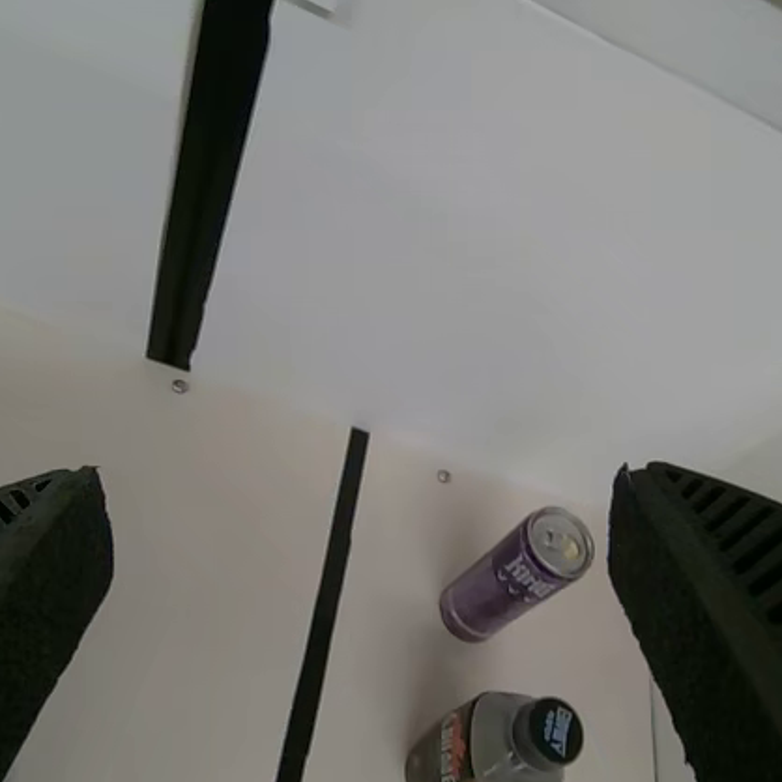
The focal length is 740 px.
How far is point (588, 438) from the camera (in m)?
0.671
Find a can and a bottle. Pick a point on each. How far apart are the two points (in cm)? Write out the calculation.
Can: pixel (500, 582), depth ≈ 54.6 cm
Bottle: pixel (470, 758), depth ≈ 45.4 cm
Gap across the image ≈ 9.6 cm
Depth gap = 54.6 - 45.4 = 9.2 cm
Straight-line distance = √(gap across the image² + depth gap²) = √(9.6² + 9.2²) = 13.3 cm
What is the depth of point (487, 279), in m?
0.535
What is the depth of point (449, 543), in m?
0.671
